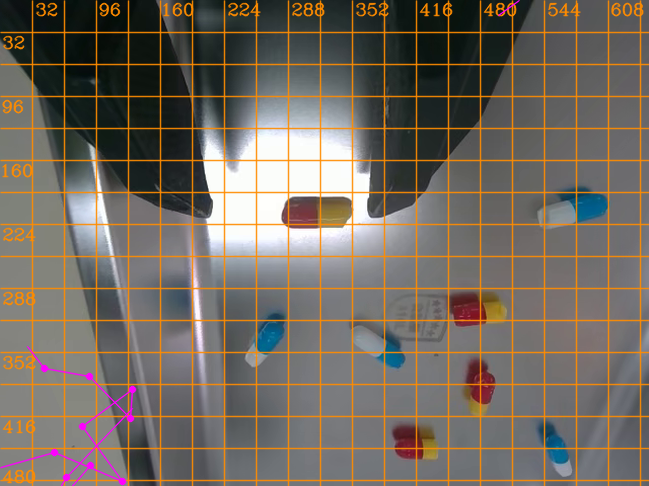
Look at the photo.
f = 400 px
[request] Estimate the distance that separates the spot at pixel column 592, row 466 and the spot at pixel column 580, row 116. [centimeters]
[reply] ~15.3 centimetres
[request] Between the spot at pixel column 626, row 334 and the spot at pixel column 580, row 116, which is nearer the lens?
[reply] The spot at pixel column 580, row 116
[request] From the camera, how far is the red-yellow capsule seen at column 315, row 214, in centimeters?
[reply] ~11.9 centimetres
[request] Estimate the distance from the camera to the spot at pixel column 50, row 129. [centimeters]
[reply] ~8.6 centimetres
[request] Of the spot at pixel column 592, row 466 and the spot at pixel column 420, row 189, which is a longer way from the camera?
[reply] The spot at pixel column 592, row 466
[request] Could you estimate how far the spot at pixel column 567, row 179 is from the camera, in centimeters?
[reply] ~12.1 centimetres
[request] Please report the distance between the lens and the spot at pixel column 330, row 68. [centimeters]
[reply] ~10.7 centimetres
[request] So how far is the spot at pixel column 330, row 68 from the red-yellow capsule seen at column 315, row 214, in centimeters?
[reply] ~4.0 centimetres
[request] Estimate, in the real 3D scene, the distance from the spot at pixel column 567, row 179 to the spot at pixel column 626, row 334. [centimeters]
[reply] ~7.0 centimetres
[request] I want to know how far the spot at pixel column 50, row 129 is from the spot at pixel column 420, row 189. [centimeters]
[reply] ~8.3 centimetres
